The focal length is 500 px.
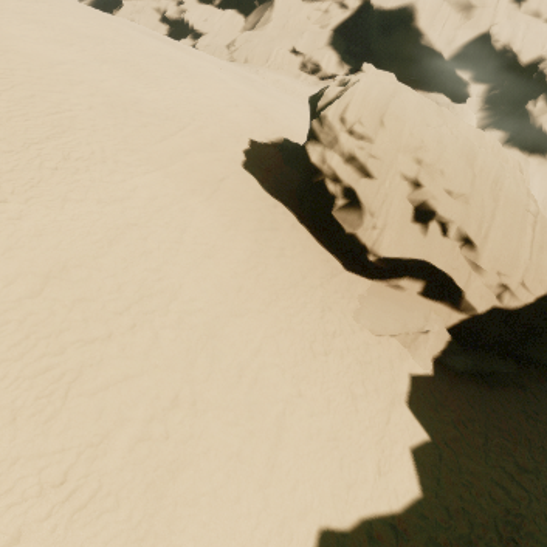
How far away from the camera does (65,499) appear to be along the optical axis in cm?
628

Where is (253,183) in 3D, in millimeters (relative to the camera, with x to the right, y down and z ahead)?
(-768, -2924, 16997)

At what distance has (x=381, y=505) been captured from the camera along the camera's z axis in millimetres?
9000

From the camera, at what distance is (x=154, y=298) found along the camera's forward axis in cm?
997

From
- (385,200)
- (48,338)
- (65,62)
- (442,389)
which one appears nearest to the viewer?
(48,338)

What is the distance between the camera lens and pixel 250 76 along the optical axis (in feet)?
120

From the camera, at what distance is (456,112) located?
36979 millimetres

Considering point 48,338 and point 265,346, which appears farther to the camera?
point 265,346

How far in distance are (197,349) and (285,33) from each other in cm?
4747

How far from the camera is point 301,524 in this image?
7872 millimetres

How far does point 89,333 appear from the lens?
8.55 metres

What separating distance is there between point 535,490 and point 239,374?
7056 millimetres

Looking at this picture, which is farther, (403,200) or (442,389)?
(403,200)

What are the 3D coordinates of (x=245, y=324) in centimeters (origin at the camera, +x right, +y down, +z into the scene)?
(-65, 116, 1085)

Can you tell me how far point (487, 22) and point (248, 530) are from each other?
144ft

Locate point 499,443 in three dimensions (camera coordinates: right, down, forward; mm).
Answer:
(5275, 4095, 12205)

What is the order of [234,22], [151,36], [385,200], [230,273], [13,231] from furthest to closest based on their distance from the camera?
[234,22] > [151,36] > [385,200] > [230,273] > [13,231]

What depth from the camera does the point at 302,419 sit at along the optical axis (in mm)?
9612

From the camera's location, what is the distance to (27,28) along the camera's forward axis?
1882cm

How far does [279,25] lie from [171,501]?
5105cm

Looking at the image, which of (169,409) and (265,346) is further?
(265,346)

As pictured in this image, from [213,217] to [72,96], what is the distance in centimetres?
622

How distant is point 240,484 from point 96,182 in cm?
805
